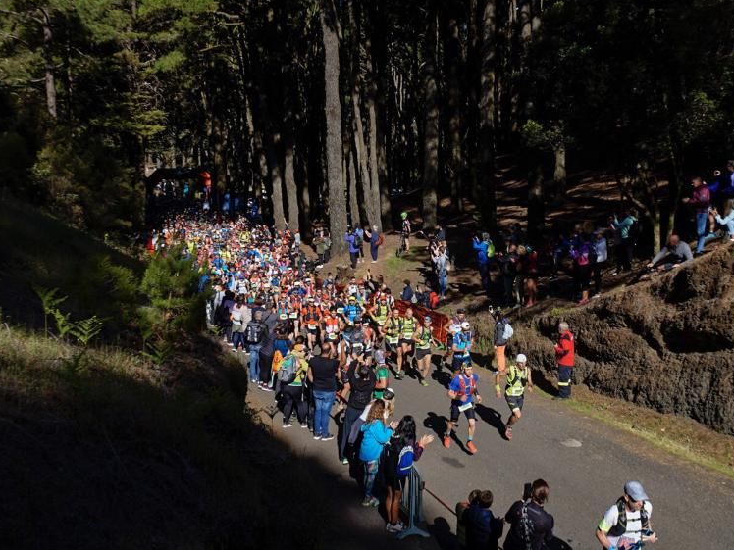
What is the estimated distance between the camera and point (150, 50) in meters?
30.3

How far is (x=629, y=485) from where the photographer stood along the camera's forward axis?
6036 millimetres

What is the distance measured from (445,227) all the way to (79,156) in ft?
55.4

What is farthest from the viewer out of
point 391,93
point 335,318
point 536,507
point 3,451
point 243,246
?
point 391,93

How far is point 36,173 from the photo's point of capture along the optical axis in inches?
659

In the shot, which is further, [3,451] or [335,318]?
[335,318]

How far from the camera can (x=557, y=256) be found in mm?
19204

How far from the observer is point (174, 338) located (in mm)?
9379

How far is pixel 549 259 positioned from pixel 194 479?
16.8 m

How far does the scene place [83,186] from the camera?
19.2 m

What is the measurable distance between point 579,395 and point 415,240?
1647cm

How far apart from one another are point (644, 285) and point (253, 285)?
1222 cm

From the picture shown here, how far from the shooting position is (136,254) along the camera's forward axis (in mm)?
20654

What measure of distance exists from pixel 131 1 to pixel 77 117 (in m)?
6.98

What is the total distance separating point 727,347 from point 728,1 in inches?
247

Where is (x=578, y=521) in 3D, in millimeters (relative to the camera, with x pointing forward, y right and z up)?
(8175, 3000, -3493)

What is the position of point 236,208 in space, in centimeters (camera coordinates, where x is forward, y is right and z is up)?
(5268, -1160, 594)

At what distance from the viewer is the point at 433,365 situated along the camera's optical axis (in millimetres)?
17223

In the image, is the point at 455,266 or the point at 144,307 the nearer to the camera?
the point at 144,307

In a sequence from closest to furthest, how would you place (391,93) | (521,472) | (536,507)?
1. (536,507)
2. (521,472)
3. (391,93)

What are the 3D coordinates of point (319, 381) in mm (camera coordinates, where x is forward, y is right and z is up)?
(11019, -894, -2022)

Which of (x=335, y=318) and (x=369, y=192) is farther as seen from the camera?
(x=369, y=192)

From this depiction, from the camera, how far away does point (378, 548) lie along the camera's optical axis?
7.50m
